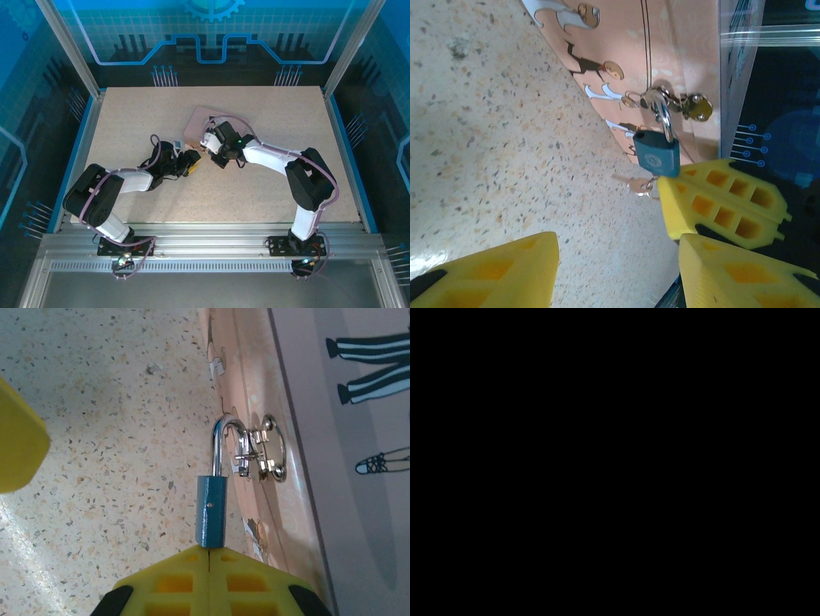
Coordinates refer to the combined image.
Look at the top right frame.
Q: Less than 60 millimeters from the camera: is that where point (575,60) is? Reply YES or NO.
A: NO
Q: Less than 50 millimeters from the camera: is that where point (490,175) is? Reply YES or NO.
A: NO
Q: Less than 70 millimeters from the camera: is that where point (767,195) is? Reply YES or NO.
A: NO
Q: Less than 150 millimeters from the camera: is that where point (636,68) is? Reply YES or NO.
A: YES
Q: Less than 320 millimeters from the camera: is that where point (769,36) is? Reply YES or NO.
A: NO
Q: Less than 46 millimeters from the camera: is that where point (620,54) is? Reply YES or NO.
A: NO
